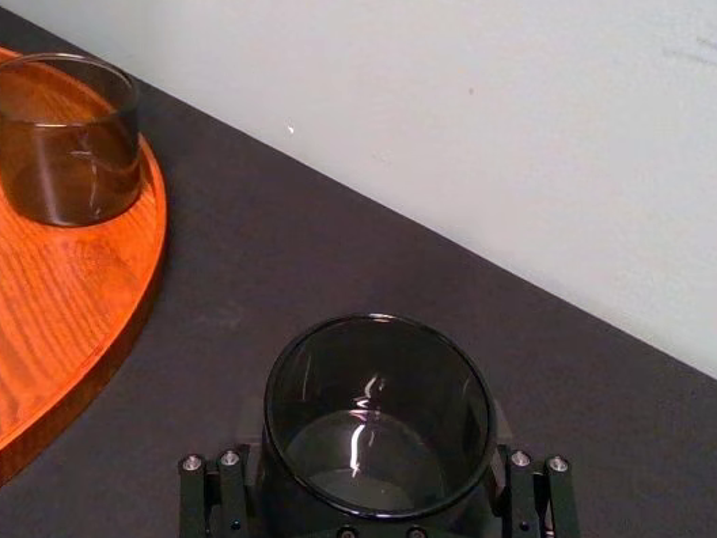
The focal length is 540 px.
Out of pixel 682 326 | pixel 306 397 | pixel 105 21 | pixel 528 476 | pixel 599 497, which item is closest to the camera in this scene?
pixel 528 476

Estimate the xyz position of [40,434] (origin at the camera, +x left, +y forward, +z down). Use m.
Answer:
(0.111, 0.185, 0.058)

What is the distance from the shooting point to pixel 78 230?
0.27m

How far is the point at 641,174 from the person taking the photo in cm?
27.3

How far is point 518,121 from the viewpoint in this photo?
0.29 m

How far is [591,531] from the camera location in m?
0.22

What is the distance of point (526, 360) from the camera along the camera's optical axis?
0.925 feet

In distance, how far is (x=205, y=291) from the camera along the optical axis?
26.3 centimetres

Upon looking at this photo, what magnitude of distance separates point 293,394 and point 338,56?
21.8cm

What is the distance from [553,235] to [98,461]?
257 millimetres

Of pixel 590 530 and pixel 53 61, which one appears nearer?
pixel 590 530

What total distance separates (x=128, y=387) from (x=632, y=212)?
0.26 meters

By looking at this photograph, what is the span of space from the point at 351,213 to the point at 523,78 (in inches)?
5.00

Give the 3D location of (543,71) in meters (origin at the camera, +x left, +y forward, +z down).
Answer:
(-0.094, 0.268, -0.100)

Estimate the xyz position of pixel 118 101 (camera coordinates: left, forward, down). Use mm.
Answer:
(122, 267, -85)

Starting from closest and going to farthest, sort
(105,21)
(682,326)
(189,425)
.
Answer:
(189,425), (682,326), (105,21)

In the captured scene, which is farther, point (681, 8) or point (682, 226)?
point (682, 226)

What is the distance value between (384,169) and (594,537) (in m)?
0.23

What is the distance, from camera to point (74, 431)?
0.654ft

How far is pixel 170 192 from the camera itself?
0.31 metres

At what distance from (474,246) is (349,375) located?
0.591 feet

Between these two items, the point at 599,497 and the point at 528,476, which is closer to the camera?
the point at 528,476

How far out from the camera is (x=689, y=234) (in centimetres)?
27.8
